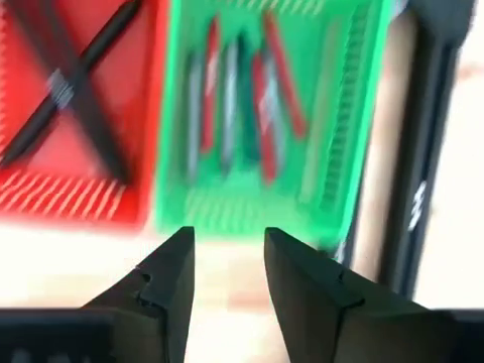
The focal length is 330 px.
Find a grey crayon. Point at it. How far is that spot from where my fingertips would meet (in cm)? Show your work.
Where the fingertips would meet: pixel (233, 239), depth: about 10.9 cm
Grey crayon: pixel (230, 77), depth: about 22.1 cm
Ahead = object depth - fingertip depth = 22.1 - 10.9 = 11.2 cm
Right of the fingertips: about 0.9 cm
Down from the fingertips: about -9.1 cm
Total distance = sqrt(ahead^2 + right^2 + down^2) = sqrt(11.2^2 + 0.9^2 + (-9.1)^2) = 14.5 cm
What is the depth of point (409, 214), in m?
0.242
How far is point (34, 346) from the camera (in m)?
0.036
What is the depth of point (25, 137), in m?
0.211
